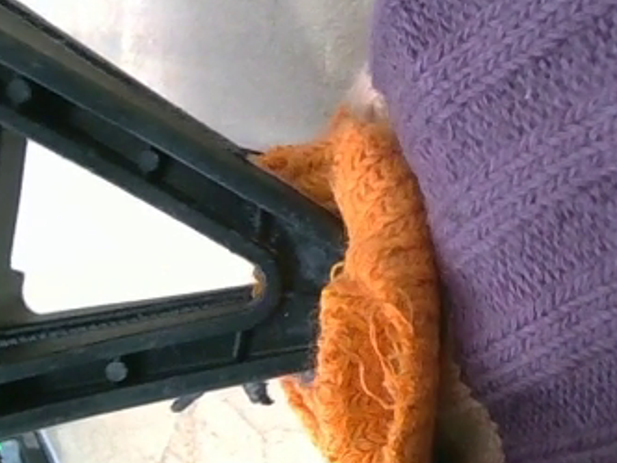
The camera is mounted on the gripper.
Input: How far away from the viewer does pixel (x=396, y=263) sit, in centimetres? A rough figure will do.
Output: 8 centimetres, roughly.
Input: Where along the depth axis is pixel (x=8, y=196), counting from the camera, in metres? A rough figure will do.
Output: About 0.11 metres.
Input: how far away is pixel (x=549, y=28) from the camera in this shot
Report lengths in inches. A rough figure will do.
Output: Its depth is about 3 inches.
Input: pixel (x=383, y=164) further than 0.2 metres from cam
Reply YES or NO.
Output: NO
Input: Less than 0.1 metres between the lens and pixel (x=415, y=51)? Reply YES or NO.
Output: YES
